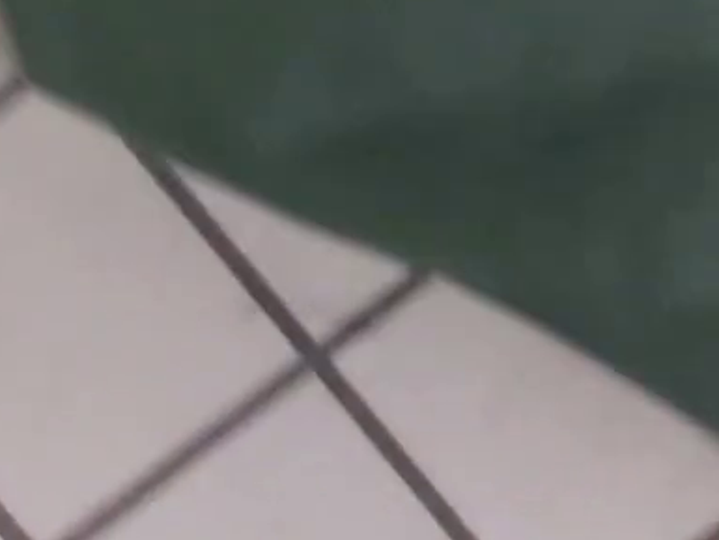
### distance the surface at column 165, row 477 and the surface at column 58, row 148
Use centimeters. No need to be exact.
about 4 centimeters

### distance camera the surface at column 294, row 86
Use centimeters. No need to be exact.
about 21 centimeters

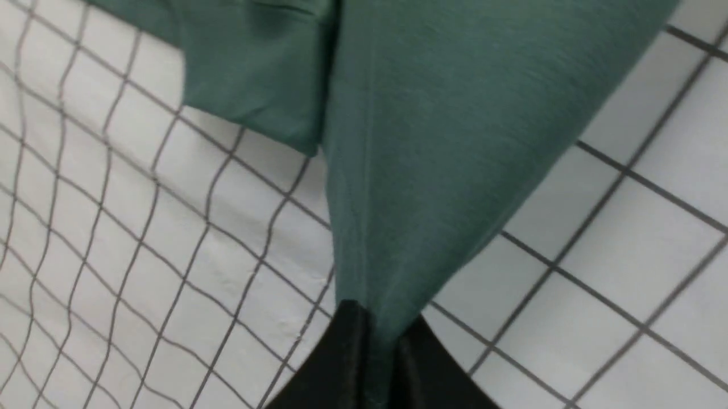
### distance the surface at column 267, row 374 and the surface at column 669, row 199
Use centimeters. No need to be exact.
about 23 centimeters

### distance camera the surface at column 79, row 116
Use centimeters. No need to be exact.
about 32 centimeters

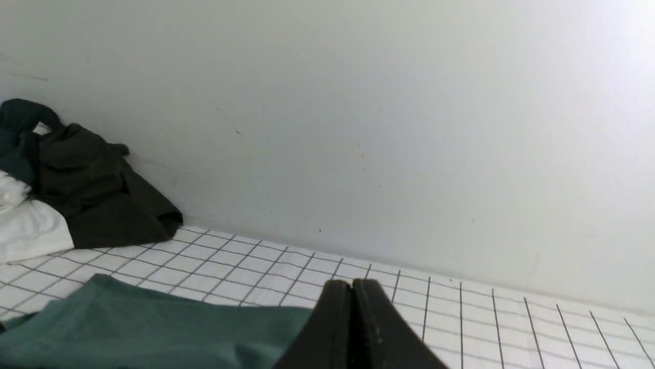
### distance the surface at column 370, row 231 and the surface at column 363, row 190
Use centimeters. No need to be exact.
about 7 centimeters

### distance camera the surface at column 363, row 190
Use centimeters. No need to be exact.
about 71 centimeters

